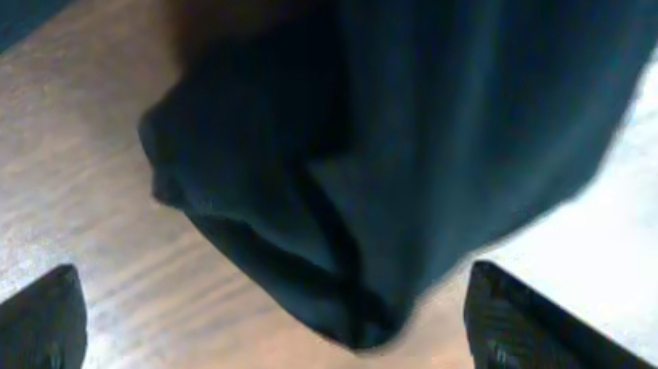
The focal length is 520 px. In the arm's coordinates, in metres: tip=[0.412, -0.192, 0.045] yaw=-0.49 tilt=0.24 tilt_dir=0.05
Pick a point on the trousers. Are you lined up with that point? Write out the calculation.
Trousers: pixel (374, 186)
Going straight down, the gripper lands at: (257, 234)
Error right in the image ≈ 0.024 m
Error up in the image ≈ 0.012 m
Image right, in the arm's axes = (cos(yaw), sin(yaw)) = (cos(-0.49), sin(-0.49)) = (0.882, -0.471)
Image up, in the arm's axes = (-sin(yaw), cos(yaw)) = (0.471, 0.882)
Move = error right × image right + error up × image up = 0.024 × (0.882, -0.471) + 0.012 × (0.471, 0.882) = (0.027, -0.001) m
Target = tip + move = (0.412, -0.192) + (0.027, -0.001) = (0.439, -0.193) m
Length of the move = √(0.027² + (-0.001)²) = 0.027 m
Lined up (within 0.02 m)? 0.027 ≥ 0.02, so no
